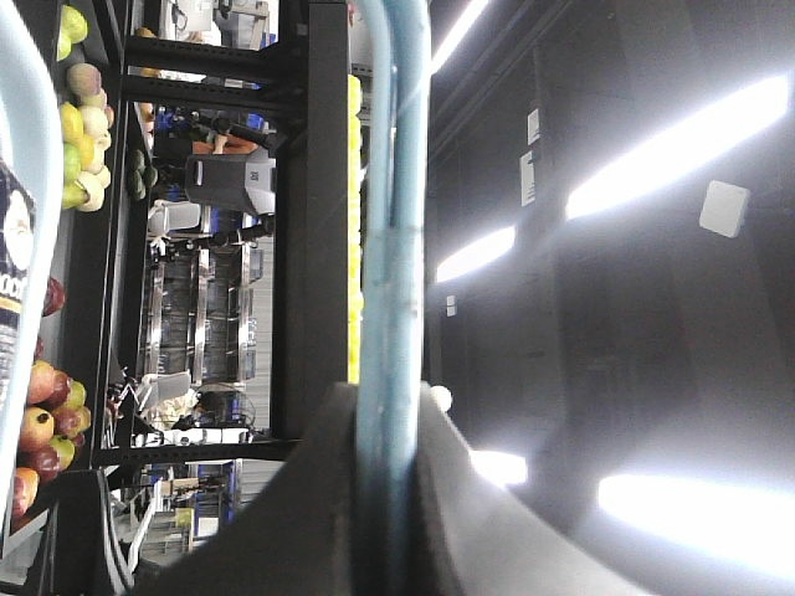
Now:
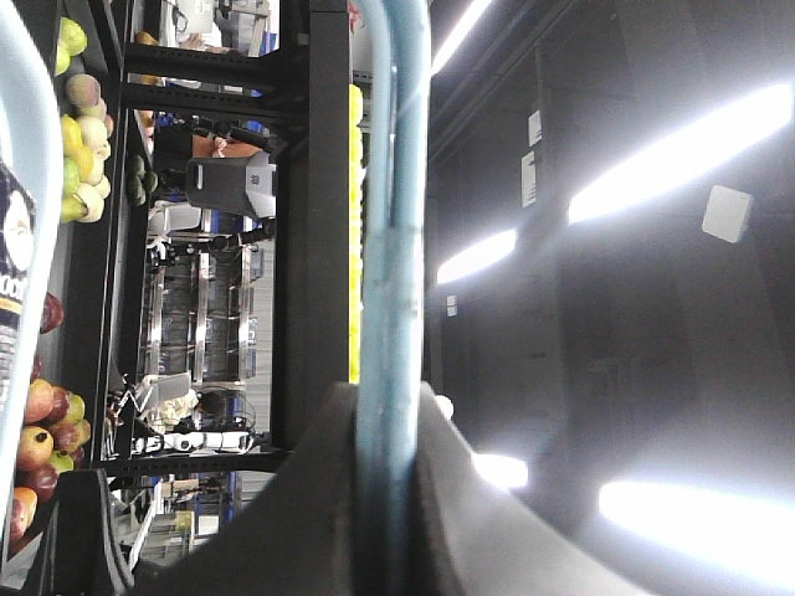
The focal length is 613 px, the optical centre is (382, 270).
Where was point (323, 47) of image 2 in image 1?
[322, 38]
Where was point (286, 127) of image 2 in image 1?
[285, 120]
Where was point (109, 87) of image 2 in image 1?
[110, 79]
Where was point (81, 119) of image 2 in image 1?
[82, 108]
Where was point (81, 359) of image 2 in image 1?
[82, 348]
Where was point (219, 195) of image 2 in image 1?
[218, 192]
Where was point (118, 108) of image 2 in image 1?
[118, 101]
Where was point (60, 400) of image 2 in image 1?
[61, 384]
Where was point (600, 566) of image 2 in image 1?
on the gripper
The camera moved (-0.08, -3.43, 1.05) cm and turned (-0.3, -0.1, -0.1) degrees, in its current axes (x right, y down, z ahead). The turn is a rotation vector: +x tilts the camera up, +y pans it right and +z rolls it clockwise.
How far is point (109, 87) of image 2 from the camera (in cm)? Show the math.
Same point in image 1: (110, 79)
Lens distortion: small
Without the rotation = (110, 79) rotated by (0.3, 0.1, 0.1) degrees = (111, 75)
Shift in y = 75 − 87 = -12 px
Pixels from centre = 75 − 270 = -195 px
Depth = (focal length × move down − pixels from centre × move ahead) ÷ shift = (613 × (-3.43) − (-195) × 1.05) ÷ (-12) = (-2102.59 − (-204.75)) ÷ (-12) = -1897.84 ÷ (-12) = 158.2 cm
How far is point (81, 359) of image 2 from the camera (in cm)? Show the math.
Same point in image 1: (82, 348)
Lens distortion: small
Without the rotation = (82, 348) rotated by (0.3, 0.1, 0.1) degrees = (83, 344)
Shift in y = 344 − 359 = -15 px
Pixels from centre = 344 − 270 = 74 px
Depth = (focal length × move down − pixels from centre × move ahead) ÷ shift = (613 × (-3.43) − 74 × 1.05) ÷ (-15) = (-2102.59 − 77.7) ÷ (-15) = -2180.29 ÷ (-15) = 145.4 cm
